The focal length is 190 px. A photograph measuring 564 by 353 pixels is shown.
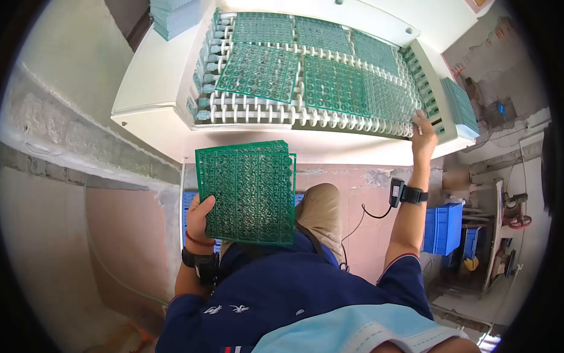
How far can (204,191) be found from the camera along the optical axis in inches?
12.48

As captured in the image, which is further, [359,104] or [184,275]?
[359,104]

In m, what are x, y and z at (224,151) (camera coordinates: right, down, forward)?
(-0.100, -0.042, 0.309)

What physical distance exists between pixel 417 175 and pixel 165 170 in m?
1.173

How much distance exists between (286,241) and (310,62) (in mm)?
411

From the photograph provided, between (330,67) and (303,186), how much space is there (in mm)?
1034

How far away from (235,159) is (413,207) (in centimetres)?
39.3

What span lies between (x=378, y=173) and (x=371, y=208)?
0.990ft

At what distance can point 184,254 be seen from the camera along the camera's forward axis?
1.057 ft

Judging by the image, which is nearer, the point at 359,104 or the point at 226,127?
the point at 226,127

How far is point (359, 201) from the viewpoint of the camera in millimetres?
1319

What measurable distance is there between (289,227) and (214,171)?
16.7 cm

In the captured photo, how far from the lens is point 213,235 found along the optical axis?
0.324m

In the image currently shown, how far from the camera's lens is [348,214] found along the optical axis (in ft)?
4.314

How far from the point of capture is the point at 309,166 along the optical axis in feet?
4.291

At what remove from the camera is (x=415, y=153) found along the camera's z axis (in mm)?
341

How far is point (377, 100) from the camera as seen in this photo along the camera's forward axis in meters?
0.396

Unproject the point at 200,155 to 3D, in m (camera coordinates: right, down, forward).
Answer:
(-0.149, -0.038, 0.313)

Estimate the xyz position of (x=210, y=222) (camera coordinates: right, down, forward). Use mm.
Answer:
(-134, 88, 322)

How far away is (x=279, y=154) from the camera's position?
310 millimetres
